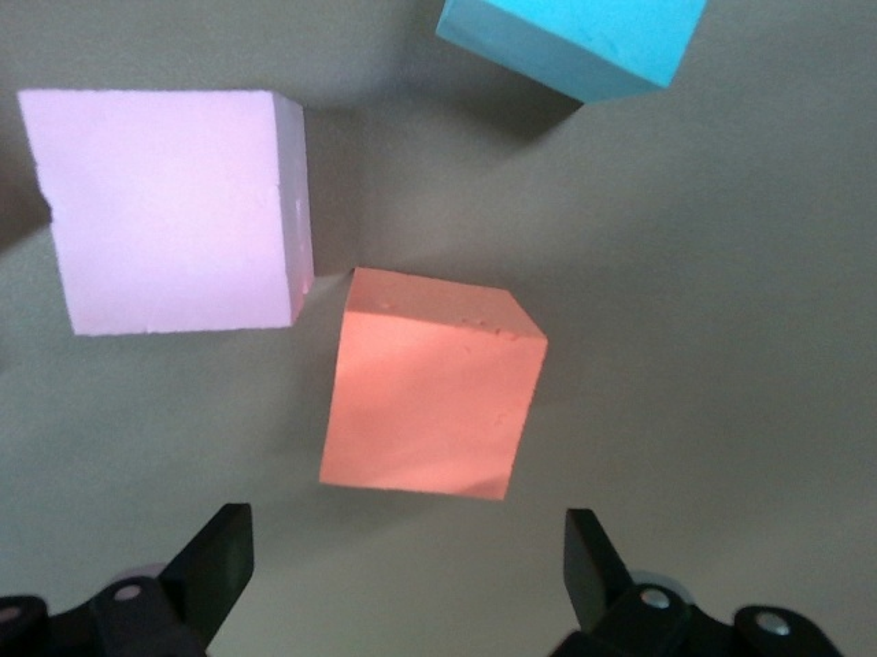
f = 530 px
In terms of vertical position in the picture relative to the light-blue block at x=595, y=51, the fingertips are further down.
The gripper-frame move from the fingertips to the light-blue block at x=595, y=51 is 51 mm right, 139 mm up and 13 mm back.
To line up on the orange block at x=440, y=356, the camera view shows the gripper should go up.
